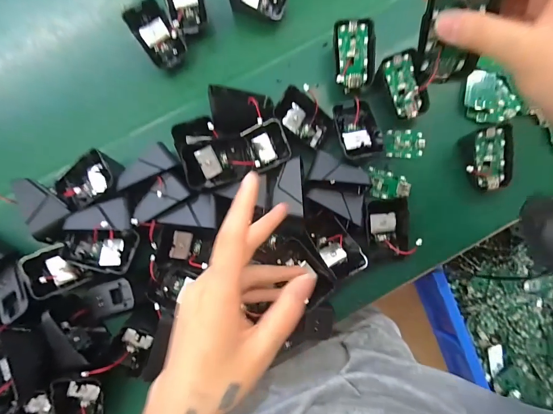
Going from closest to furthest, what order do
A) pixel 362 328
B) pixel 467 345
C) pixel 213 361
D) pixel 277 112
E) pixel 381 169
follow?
pixel 213 361, pixel 277 112, pixel 381 169, pixel 362 328, pixel 467 345

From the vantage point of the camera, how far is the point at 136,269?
12.40 inches

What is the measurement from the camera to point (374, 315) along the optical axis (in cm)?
46.6

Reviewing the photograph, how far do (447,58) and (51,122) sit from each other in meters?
1.16

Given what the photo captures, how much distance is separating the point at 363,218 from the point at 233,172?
0.14 metres

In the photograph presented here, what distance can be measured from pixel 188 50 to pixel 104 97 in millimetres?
762

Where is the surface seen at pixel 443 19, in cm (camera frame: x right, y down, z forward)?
(11.0, -12.4, 20.8)

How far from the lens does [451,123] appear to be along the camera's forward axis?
0.37 meters

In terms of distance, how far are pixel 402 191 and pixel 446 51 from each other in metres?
0.16

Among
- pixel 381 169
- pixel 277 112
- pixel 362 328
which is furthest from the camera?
pixel 362 328

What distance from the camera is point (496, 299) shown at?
2.067 ft

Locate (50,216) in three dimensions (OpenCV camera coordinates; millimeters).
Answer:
(-226, 9, 316)

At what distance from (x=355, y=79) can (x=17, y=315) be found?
42.2cm

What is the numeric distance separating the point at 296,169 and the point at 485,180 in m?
0.21

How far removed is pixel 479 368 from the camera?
588mm

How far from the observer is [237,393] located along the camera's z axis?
197 millimetres

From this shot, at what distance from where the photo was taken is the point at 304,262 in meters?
0.33

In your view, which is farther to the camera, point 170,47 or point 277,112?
point 170,47

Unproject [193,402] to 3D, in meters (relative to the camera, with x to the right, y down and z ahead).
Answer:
(-0.052, 0.122, 0.196)

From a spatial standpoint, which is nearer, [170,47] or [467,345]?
[170,47]

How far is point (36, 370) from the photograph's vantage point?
0.970 ft

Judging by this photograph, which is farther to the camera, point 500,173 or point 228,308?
point 500,173

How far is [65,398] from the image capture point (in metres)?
0.32
